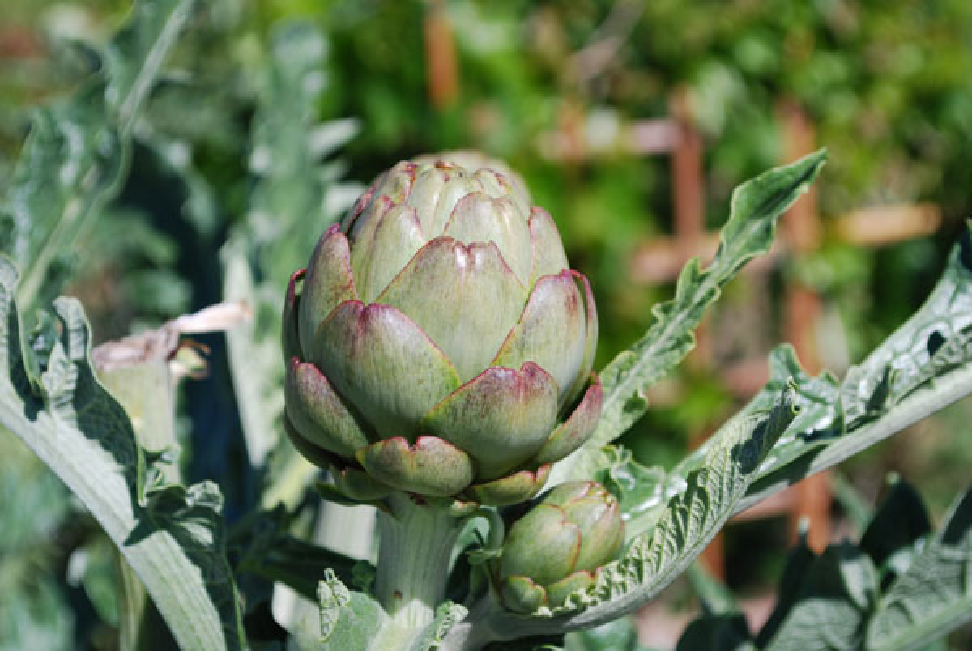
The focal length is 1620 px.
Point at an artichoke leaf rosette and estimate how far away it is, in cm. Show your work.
Position in the image: (439, 340)
Opposite edges: (426, 496), (456, 165)
Span in pixels = sqrt((456 - 426)**2 + (496 - 165)**2) = 332 px
Physical span ~ 9.8 cm
Distance = focal length * physical span / span in pixels = 1620 * 9.8 / 332 = 47.8 cm
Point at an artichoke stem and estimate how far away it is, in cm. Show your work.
Position in the image: (413, 559)
Opposite edges: (409, 627), (417, 497)
Span in pixels = sqrt((417 - 409)**2 + (627 - 497)**2) = 130 px
Physical span ~ 4.2 cm
Distance = focal length * physical span / span in pixels = 1620 * 4.2 / 130 = 52.3 cm
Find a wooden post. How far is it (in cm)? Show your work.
Position in the image: (805, 316)
Opposite edges: (796, 106), (815, 549)
Span in pixels = sqrt((815 - 796)**2 + (549 - 106)**2) = 443 px
Physical span ~ 53.6 cm
Distance = focal length * physical span / span in pixels = 1620 * 53.6 / 443 = 196.0 cm
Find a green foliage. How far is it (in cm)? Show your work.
Position in the image: (700, 295)
Opposite edges: (580, 470), (817, 153)
Span in pixels = sqrt((817 - 580)**2 + (470 - 153)**2) = 396 px
Physical span ~ 13.6 cm
Distance = focal length * physical span / span in pixels = 1620 * 13.6 / 396 = 55.6 cm
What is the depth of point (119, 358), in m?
0.577
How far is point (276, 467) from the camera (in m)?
0.649
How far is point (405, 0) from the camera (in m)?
1.548
